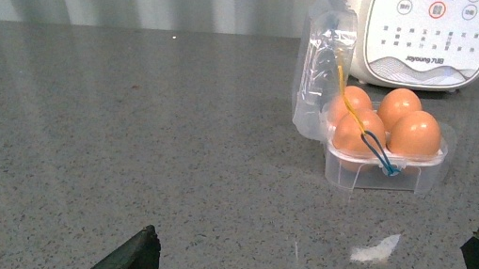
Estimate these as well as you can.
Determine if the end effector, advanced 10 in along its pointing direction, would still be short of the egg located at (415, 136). No
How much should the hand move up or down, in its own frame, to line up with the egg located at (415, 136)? Down by 2.5 in
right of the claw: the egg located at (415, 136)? Yes
